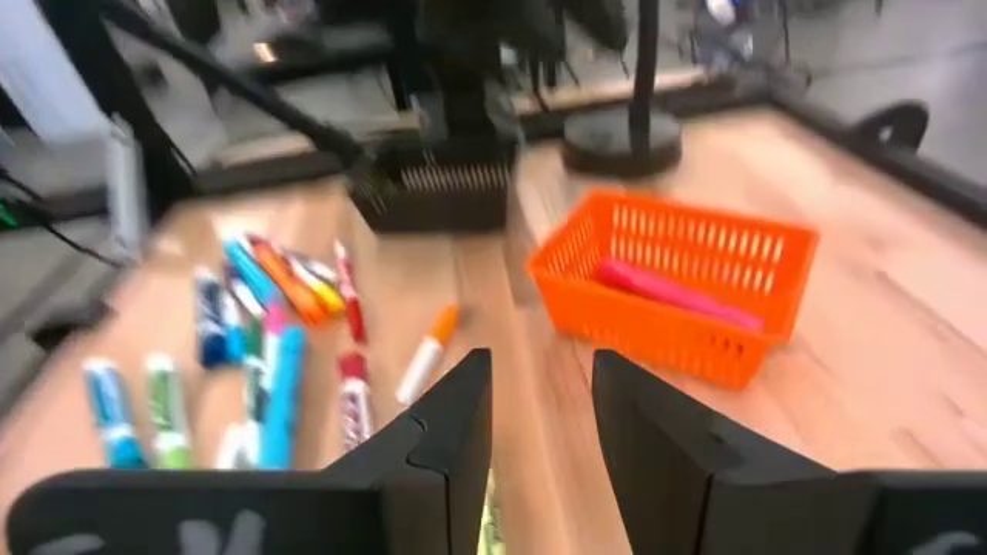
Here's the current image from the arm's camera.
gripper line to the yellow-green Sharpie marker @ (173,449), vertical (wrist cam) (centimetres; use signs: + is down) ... 13.7
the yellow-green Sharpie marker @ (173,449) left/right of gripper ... left
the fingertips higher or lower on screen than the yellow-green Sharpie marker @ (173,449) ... higher
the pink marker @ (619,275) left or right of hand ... right
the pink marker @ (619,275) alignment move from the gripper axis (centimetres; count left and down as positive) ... [-7.8, 6.8]
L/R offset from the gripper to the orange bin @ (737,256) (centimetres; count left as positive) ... -15.5
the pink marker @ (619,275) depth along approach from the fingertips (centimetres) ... 24.4
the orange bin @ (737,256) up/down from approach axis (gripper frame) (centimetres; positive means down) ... 4.9
